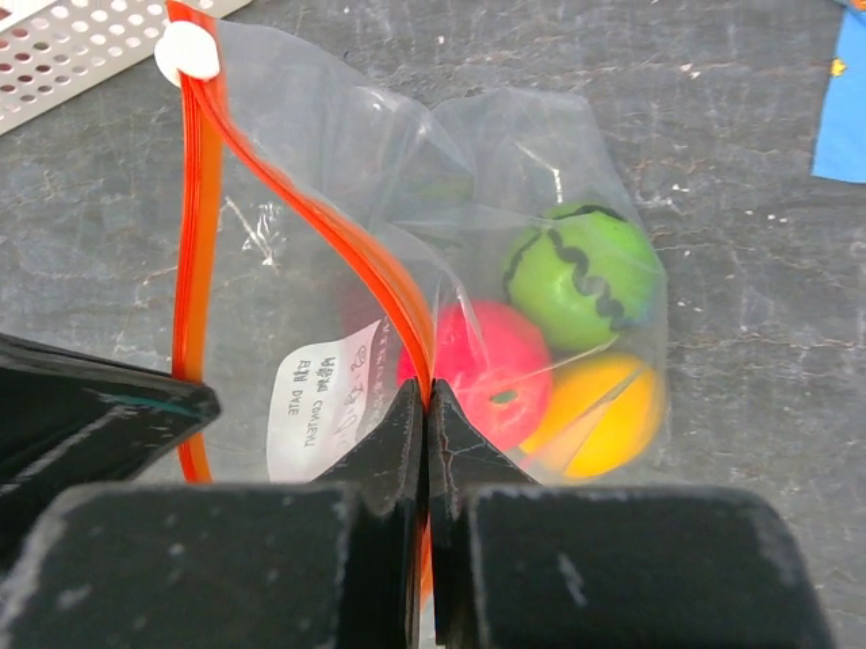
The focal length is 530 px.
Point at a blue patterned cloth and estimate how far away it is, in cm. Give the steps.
Position in the image: (840, 149)
Endpoints: (838, 35), (838, 179)
Size in pixels = 179 - 35 = 144 px
Real size ≈ 8.9 cm
Distance = focal length * real size / size in pixels = 530 * 8.9 / 144 = 32.8 cm
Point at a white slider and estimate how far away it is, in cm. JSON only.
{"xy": [184, 47], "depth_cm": 14.0}
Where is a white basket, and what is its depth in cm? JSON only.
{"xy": [61, 46], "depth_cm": 34.3}
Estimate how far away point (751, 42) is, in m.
0.33
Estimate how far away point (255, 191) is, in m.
0.37
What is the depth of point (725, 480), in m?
0.33
